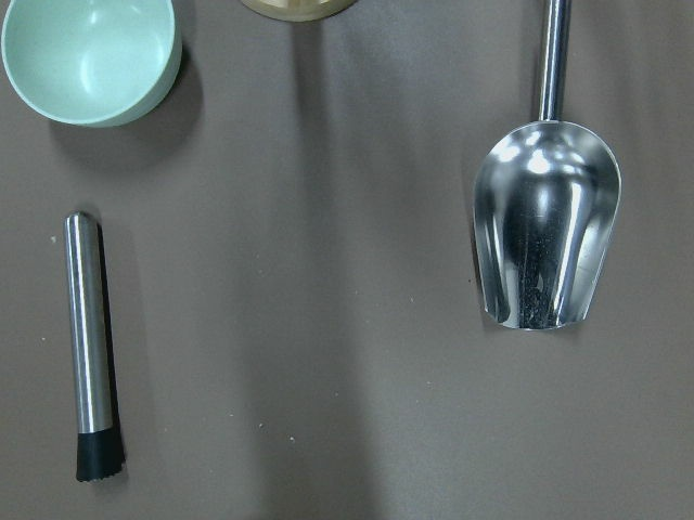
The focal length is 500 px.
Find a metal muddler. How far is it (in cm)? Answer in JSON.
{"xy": [100, 444], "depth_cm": 37.9}
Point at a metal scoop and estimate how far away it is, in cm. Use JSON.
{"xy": [548, 184], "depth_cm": 34.2}
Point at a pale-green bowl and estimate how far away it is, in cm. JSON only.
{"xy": [88, 62], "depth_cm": 40.9}
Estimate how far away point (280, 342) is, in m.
0.39
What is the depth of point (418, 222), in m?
0.38
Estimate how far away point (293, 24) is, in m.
0.40
